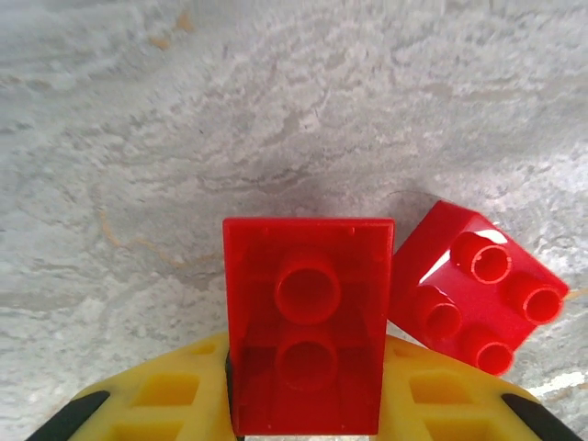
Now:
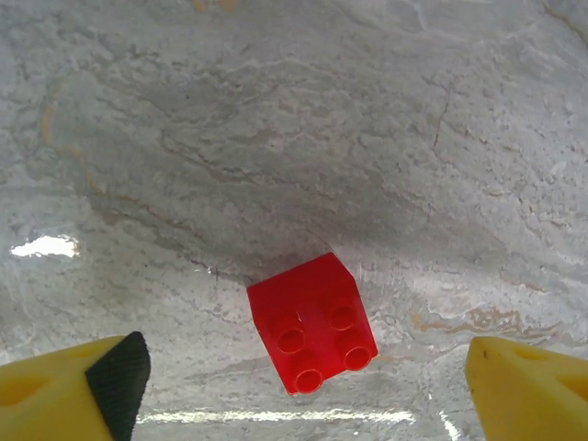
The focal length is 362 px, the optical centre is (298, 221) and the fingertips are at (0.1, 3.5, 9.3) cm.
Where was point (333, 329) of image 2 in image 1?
[487, 284]
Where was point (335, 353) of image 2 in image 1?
[509, 311]
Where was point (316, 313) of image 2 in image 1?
[456, 276]
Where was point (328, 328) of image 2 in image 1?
[481, 286]
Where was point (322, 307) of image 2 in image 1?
[458, 265]
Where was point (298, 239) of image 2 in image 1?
[392, 206]
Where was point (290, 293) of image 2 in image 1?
[414, 268]
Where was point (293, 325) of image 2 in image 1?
[435, 301]
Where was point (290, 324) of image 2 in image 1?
[431, 302]
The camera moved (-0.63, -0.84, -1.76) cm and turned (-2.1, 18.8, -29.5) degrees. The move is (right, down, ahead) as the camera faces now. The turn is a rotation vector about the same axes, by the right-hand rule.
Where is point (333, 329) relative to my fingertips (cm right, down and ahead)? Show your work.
Match in image 1: (487, 284)
Lens distortion: small
Without the rotation = (487, 284) rotated by (2.1, -18.8, 29.5) degrees = (312, 314)
Shift in x = 312 - 333 = -21 px
Pixels from centre = 312 - 298 = 14 px
Depth = (focal length * move right - pixels from centre * move ahead) / shift = (362 * (-0.63) - 14 * (-1.76)) / (-21) = (-228.06 - (-24.64)) / (-21) = -203.42 / (-21) = 9.7 cm
Right of the camera = (x - centre x) * depth / focal length = (333 - 298) * 9.7 / 362 = 0.9 cm
Down from the camera = (y - centre y) * depth / focal length = (329 - 221) * 9.7 / 362 = 2.9 cm
Offset = (right, down, depth) - fingertips = (0.9, 2.9, 9.7) - (0.1, 3.5, 9.3) = (0.8, -0.6, 0.4) cm
Between the fingers? maybe
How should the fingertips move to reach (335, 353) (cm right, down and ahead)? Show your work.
Match in image 1: (509, 311)
Lens distortion: small
Without the rotation = (509, 311) rotated by (2.1, -18.8, 29.5) degrees = (316, 343)
Shift in x = 316 - 335 = -19 px
Pixels from centre = 316 - 298 = 18 px
Depth = (focal length * move right - pixels from centre * move ahead) / shift = (362 * (-0.63) - 18 * (-1.76)) / (-19) = (-228.06 - (-31.68)) / (-19) = -196.38 / (-19) = 10.3 cm
Right of the camera = (x - centre x) * depth / focal length = (335 - 298) * 10.3 / 362 = 1.1 cm
Down from the camera = (y - centre y) * depth / focal length = (353 - 221) * 10.3 / 362 = 3.8 cm
Offset = (right, down, depth) - fingertips = (1.1, 3.8, 10.3) - (0.1, 3.5, 9.3) = (1.0, 0.3, 1.0) cm
Between the fingers? maybe
